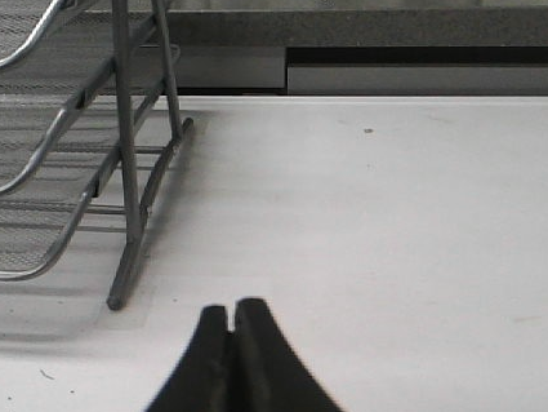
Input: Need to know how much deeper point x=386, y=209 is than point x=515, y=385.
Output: 14.7 centimetres
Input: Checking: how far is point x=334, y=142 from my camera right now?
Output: 58.9 centimetres
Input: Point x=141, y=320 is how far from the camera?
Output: 38.3 centimetres
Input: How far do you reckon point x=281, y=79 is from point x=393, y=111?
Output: 12.5 centimetres
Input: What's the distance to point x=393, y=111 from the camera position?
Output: 64.6 centimetres
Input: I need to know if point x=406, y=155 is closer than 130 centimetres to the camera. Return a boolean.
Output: True
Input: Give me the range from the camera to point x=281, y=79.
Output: 68.4 centimetres
